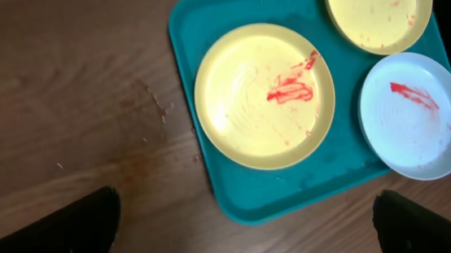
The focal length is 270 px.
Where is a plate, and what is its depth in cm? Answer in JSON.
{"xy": [265, 93], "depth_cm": 35.4}
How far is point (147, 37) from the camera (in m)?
0.33
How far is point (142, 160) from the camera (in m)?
0.31
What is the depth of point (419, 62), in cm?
40.8
